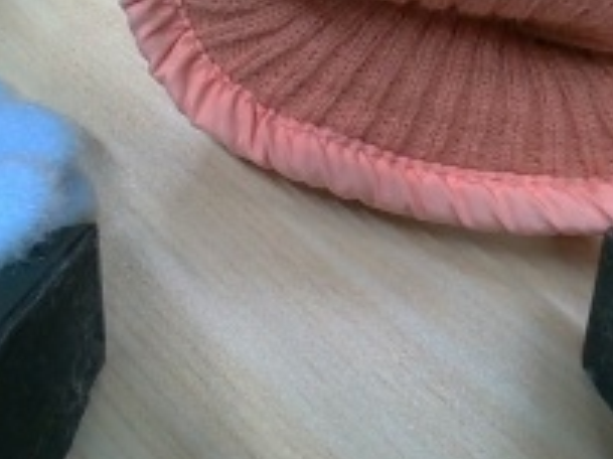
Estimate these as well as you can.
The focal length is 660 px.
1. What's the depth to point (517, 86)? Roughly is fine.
approx. 95 millimetres
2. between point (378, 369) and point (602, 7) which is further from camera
point (378, 369)
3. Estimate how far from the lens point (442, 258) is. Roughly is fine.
approx. 113 millimetres
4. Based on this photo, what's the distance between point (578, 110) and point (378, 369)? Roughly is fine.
approx. 48 millimetres
